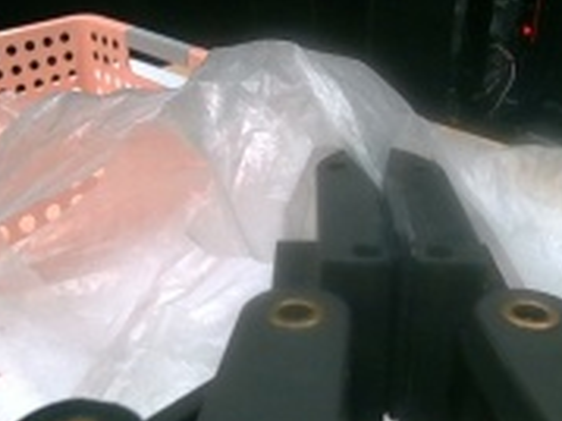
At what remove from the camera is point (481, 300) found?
74mm

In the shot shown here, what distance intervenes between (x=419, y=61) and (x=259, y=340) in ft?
5.880

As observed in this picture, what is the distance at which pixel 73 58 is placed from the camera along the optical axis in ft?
1.870

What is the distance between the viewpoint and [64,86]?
573 mm

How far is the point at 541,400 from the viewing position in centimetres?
5.9

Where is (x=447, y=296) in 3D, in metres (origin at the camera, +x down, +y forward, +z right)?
(0.010, 0.080, 0.020)

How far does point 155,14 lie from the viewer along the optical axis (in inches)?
58.97

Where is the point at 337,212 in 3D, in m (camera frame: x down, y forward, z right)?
(0.000, 0.093, 0.008)

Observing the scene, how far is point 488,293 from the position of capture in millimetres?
79

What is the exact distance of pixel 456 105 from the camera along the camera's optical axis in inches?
78.94

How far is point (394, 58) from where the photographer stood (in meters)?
1.695

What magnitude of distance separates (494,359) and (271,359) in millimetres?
22

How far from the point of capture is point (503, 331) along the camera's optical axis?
0.225 ft

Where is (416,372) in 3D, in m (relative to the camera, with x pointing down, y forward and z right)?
(0.019, 0.082, 0.016)

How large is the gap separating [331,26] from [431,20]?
315mm
